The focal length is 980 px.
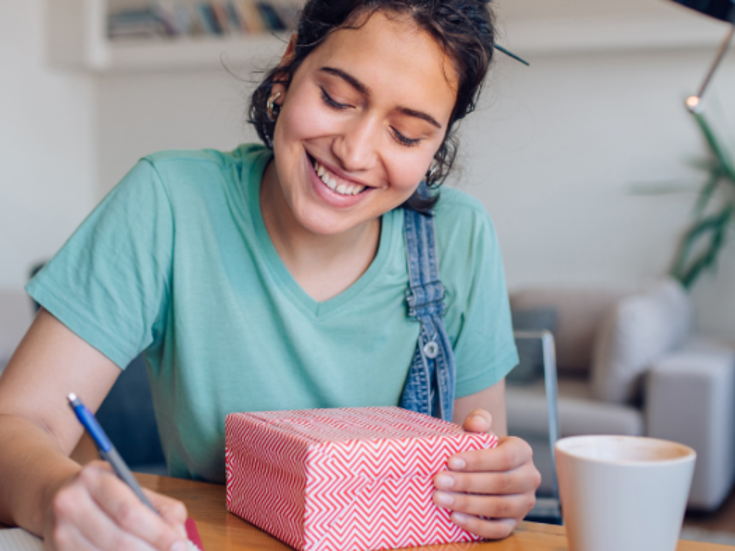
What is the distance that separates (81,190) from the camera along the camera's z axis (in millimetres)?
5106

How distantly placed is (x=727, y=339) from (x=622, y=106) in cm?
108

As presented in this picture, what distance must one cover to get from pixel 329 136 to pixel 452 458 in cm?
39

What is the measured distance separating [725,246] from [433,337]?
3.24 metres

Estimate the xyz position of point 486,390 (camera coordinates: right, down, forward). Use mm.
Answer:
(148, 143, 1219)

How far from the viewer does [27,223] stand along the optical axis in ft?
15.3

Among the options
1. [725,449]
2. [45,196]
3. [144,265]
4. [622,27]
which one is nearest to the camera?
[144,265]

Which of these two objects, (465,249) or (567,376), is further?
(567,376)

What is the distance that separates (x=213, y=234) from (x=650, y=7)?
11.7ft

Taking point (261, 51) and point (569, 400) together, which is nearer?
point (569, 400)

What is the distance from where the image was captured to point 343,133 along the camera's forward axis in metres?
1.05

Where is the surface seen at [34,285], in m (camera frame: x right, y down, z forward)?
(-0.35, 0.01, 1.02)

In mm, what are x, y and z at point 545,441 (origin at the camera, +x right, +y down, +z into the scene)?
(225, 210, 1247)

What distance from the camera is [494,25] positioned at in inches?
44.7

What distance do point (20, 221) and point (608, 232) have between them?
2.73m

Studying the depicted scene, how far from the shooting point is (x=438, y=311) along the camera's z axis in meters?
1.20

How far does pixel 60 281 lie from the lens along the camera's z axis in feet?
3.43

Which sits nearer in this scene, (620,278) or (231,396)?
(231,396)

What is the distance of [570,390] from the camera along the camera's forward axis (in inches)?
141

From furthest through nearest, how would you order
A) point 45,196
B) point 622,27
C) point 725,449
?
point 45,196
point 622,27
point 725,449

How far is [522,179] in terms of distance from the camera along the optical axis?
14.5 feet

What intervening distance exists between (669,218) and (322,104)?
3.38 meters

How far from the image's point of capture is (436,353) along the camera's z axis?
1.18 meters
